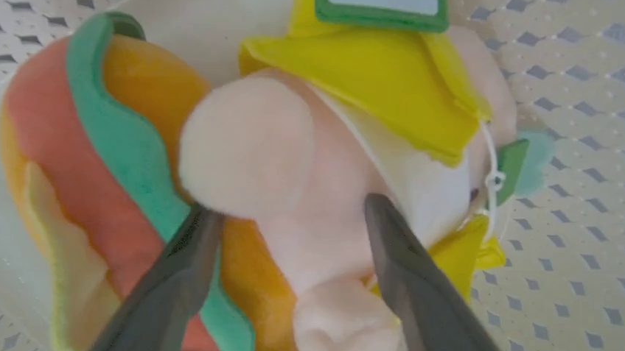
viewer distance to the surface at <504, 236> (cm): 17.2
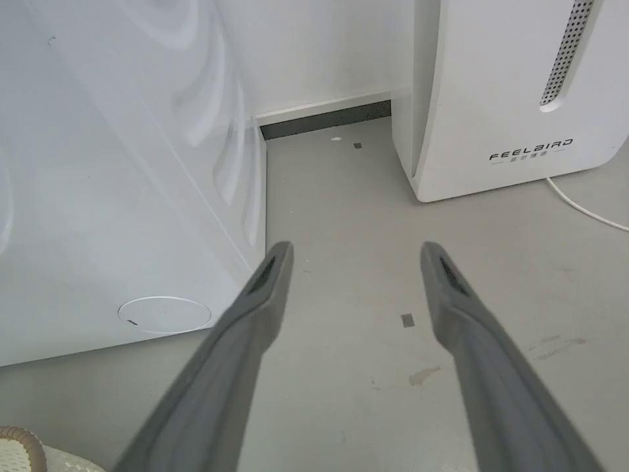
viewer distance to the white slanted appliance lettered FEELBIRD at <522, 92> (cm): 41.4
